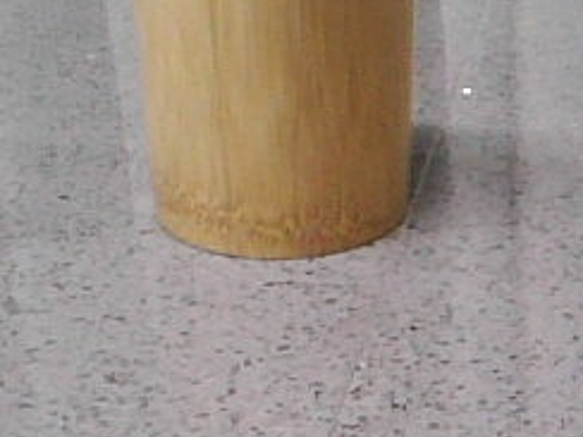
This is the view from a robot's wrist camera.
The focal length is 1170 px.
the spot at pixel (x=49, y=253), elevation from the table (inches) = 0
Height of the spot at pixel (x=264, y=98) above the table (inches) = 2
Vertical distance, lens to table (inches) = 6
